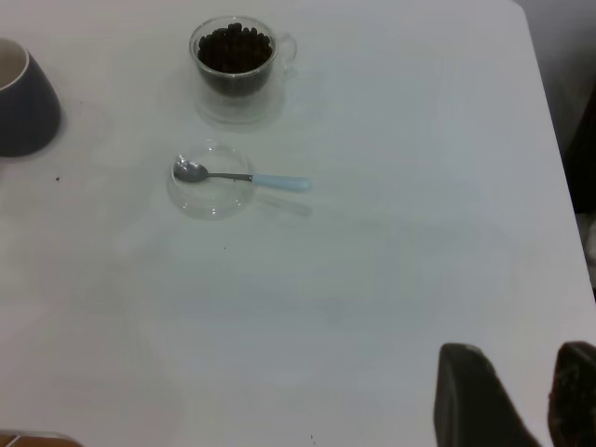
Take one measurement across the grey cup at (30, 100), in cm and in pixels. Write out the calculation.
True size: about 9.8 cm
Opposite edges: (30, 53), (30, 154)
Apparent size = 154 - 53 = 101 px
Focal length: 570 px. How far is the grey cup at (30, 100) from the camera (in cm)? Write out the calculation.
Distance from the camera = focal length * true size / apparent size = 570 * 9.8 / 101 = 55.3 cm
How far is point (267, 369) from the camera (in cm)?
46.4
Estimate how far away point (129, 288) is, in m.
0.50
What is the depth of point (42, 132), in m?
0.56
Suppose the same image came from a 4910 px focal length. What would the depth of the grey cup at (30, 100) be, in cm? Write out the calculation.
Distance from the camera = focal length * true size / apparent size = 4910 * 9.8 / 101 = 476.4 cm
